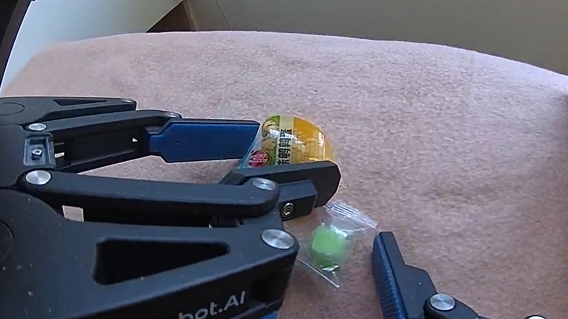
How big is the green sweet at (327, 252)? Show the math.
Actual size ≈ 1.6 cm
Opposite edges: (320, 267), (338, 230)
Size in the image = √((338 - 320)² + (267 - 230)²) = 41 px
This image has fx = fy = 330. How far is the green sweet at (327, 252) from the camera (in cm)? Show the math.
Depth = focal length · actual size / size in the image = 330 · 1.6 / 41 = 12.9 cm
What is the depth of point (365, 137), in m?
0.160
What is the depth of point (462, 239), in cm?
12.2
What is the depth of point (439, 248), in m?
0.121
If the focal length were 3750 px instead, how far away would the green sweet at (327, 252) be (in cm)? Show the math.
Depth = focal length · actual size / size in the image = 3750 · 1.6 / 41 = 146.3 cm
